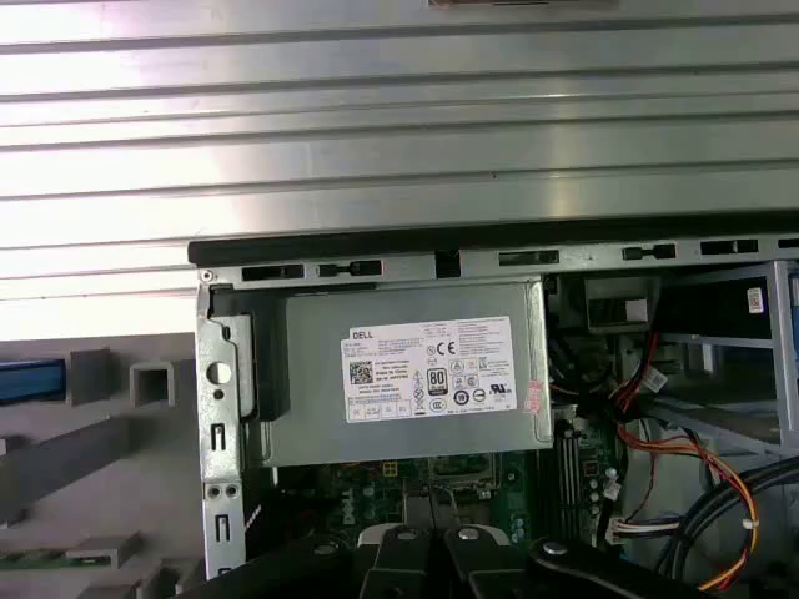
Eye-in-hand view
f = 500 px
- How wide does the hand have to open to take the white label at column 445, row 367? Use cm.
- approx. 4.2 centimeters
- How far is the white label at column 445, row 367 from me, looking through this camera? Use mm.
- approx. 223 millimeters
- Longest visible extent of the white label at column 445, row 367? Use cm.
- approx. 7.6 centimeters
